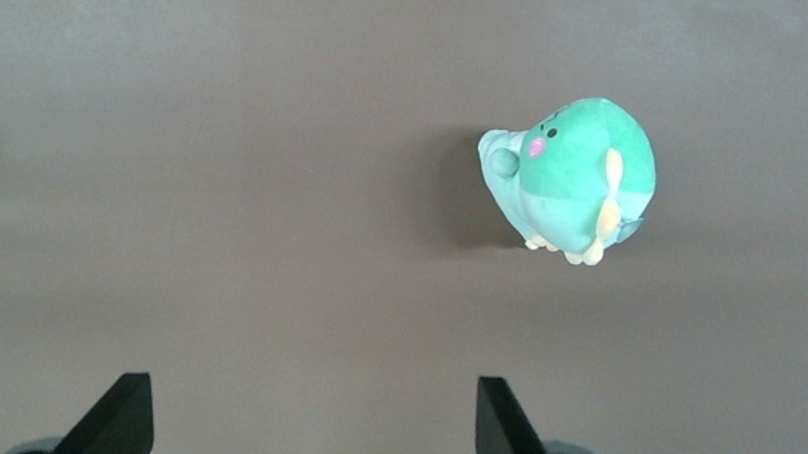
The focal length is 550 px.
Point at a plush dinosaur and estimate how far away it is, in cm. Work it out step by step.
Pixel: (573, 179)
Edges: (551, 116), (600, 259)
Apparent span = sqrt((600 - 551)**2 + (259 - 116)**2) = 151 px
Real span ~ 12.0 cm
Distance = focal length * real span / apparent span = 550 * 12.0 / 151 = 43.7 cm
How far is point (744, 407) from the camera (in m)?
0.636
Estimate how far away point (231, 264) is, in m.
0.613
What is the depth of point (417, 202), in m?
0.600
